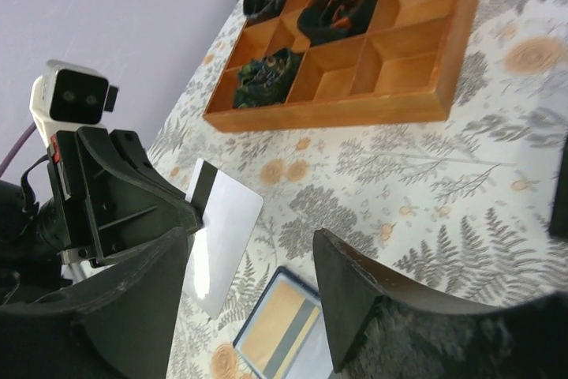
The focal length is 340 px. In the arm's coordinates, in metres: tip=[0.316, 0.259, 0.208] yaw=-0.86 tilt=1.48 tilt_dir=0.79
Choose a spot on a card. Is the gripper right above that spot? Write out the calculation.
Card: pixel (228, 204)
Where the gripper would land: (408, 319)
Gap right in the image ≈ -0.027 m
Gap up in the image ≈ 0.032 m
Image right, in the arm's axes = (cos(yaw), sin(yaw)) = (cos(-0.86), sin(-0.86)) = (0.652, -0.758)
Image up, in the arm's axes = (-sin(yaw), cos(yaw)) = (0.758, 0.652)
Move = gap right × image right + gap up × image up = -0.027 × (0.652, -0.758) + 0.032 × (0.758, 0.652) = (0.007, 0.041) m
New position = tip + move = (0.316, 0.259) + (0.007, 0.041) = (0.323, 0.300) m
Length of the move = √(0.007² + 0.041²) = 0.042 m
Lined up (within 0.02 m)? 0.042 ≥ 0.02, so no
